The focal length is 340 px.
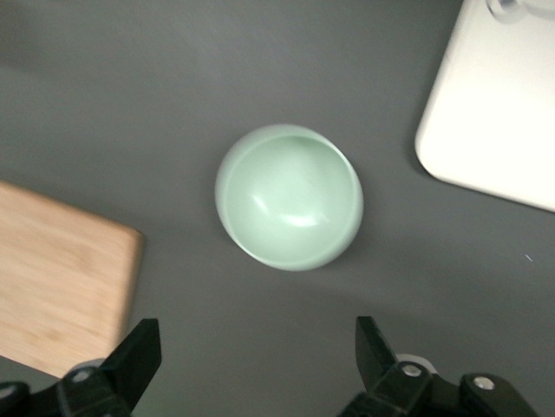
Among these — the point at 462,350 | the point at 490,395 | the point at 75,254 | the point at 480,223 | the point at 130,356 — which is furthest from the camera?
the point at 75,254

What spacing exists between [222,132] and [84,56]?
0.18m

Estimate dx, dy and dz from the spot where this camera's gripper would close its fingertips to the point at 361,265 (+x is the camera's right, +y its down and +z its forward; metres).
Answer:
(0.102, -0.002, 0.214)

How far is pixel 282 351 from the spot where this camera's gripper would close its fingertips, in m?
0.27

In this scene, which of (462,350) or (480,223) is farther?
(462,350)

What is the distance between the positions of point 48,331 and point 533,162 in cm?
60.2

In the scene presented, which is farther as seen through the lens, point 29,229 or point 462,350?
point 29,229

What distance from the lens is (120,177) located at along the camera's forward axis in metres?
0.40

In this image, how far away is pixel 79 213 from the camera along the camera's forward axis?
403 millimetres

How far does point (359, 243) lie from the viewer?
1.227 ft

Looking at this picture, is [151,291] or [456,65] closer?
[456,65]

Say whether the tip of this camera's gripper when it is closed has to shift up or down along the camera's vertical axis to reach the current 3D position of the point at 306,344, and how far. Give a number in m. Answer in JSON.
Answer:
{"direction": "down", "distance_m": 0.098}

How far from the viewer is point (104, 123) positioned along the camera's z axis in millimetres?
389

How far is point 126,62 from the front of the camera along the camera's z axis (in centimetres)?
37.1

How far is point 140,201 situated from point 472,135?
0.37 metres

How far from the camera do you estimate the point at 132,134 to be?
38.7cm

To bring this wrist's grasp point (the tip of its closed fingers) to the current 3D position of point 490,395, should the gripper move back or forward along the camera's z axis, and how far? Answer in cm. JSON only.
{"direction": "back", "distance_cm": 7.3}

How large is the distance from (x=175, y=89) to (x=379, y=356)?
348 mm

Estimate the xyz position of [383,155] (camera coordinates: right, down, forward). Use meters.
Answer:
(0.109, -0.060, 0.352)

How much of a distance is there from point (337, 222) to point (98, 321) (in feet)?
1.09

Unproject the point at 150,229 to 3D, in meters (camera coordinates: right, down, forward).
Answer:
(-0.157, 0.021, 0.407)

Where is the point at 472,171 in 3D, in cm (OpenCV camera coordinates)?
(19.1, -4.0, 33.2)

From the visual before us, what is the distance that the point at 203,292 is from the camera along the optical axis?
16.29 inches

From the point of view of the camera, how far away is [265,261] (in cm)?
33.5

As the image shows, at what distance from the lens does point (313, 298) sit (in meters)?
0.40

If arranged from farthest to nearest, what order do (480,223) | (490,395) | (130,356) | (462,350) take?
(462,350), (480,223), (130,356), (490,395)

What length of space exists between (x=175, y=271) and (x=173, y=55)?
0.25 metres
